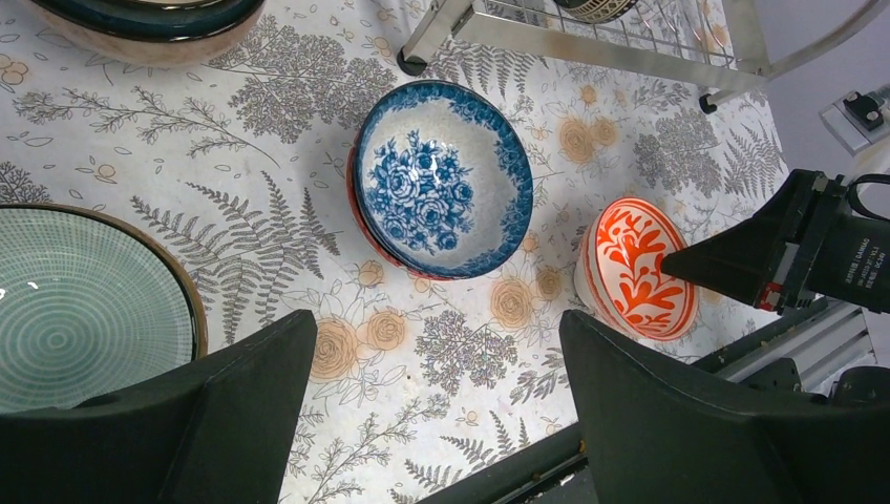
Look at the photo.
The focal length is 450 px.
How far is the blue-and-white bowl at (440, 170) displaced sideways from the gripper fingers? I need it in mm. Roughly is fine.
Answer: 3 millimetres left
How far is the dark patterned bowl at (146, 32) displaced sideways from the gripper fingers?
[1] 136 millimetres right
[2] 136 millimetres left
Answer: [2]
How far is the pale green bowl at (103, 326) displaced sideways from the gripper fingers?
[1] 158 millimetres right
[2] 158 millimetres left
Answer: [2]
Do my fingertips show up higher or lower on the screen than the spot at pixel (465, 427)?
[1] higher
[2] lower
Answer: [1]
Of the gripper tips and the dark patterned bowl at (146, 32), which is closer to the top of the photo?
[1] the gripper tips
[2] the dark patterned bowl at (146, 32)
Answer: [2]
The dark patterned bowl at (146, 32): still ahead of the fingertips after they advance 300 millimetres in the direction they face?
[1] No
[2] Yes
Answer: [1]
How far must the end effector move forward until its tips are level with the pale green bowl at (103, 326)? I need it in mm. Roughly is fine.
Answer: 27 millimetres
